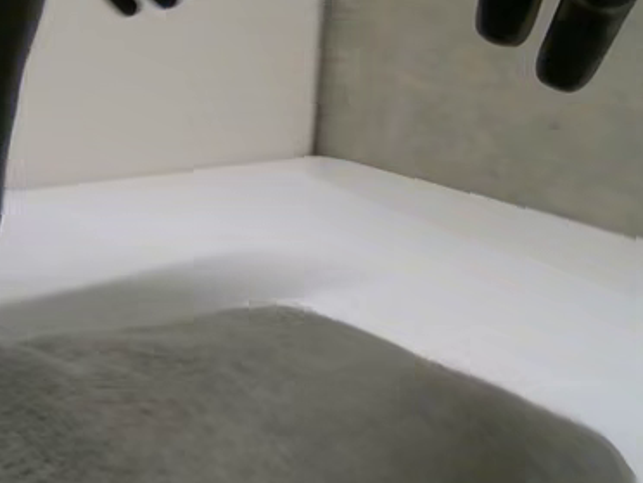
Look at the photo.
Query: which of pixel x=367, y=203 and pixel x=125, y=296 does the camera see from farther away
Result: Pixel x=367, y=203 sits farther back.
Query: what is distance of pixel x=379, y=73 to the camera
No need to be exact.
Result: 91 centimeters or so.
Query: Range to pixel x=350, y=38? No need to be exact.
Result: 94 centimeters from the camera.
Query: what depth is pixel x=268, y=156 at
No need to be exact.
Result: It's 94 centimeters away.
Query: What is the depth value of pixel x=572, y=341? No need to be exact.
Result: Roughly 44 centimeters from the viewpoint.
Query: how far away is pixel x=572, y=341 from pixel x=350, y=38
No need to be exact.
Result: It's about 61 centimeters.
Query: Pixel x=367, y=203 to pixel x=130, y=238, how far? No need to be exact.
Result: Straight line: 28 centimeters.
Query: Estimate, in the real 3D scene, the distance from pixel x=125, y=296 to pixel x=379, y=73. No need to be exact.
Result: About 57 centimeters.
